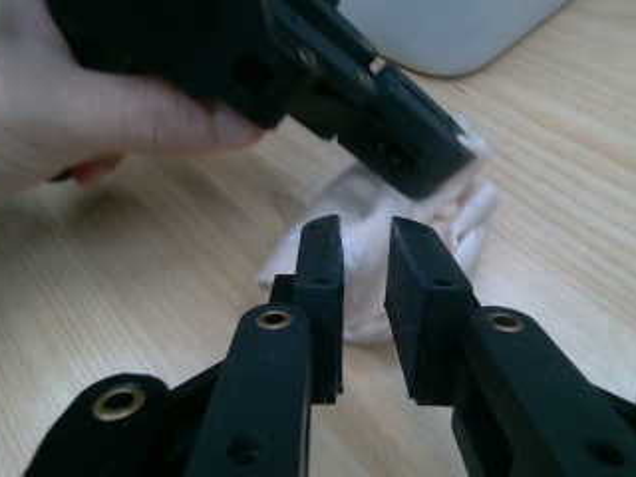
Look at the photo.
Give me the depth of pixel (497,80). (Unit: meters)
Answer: Close to 0.213 meters.
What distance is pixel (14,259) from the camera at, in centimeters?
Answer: Close to 18.0 centimeters.
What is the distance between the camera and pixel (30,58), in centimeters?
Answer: Its depth is about 10.6 centimeters.
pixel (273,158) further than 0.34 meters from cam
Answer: No
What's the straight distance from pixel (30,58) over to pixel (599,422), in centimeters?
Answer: My estimate is 13.3 centimeters.
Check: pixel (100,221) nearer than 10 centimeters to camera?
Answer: No
